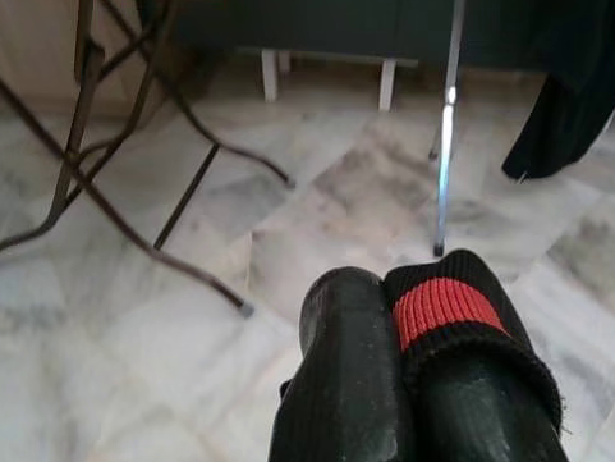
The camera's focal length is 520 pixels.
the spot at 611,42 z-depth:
95.7 centimeters
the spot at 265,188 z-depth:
140.1 centimeters
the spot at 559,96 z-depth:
103.2 centimeters
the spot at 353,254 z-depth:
120.4 centimeters
